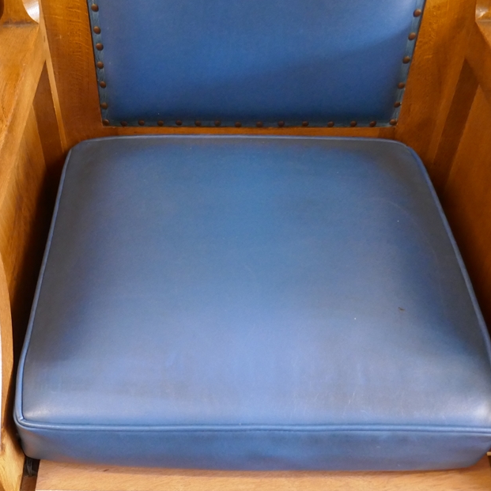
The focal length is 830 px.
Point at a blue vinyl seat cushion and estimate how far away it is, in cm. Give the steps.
Location: (253, 310)
Edge pixels: (37, 292), (485, 333)
Size in pixels = √((485 - 37)² + (333 - 292)²) = 450 px
Actual size ≈ 49.5 cm
Distance from the camera = focal length · actual size / size in pixels = 830 · 49.5 / 450 = 91.3 cm
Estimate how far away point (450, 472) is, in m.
0.939
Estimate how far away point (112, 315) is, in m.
0.919
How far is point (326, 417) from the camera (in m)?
0.857
